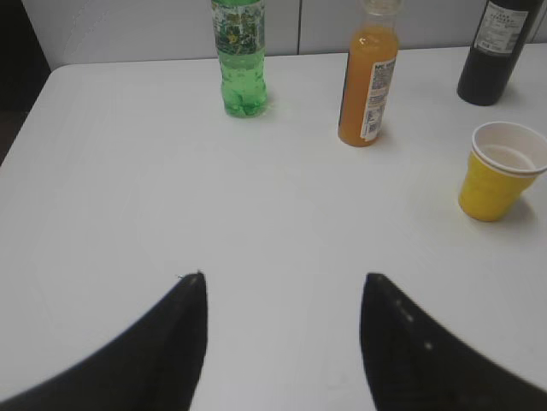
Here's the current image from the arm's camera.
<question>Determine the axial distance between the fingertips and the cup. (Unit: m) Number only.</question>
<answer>0.297</answer>
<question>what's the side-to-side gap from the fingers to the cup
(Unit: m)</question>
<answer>0.221 right</answer>
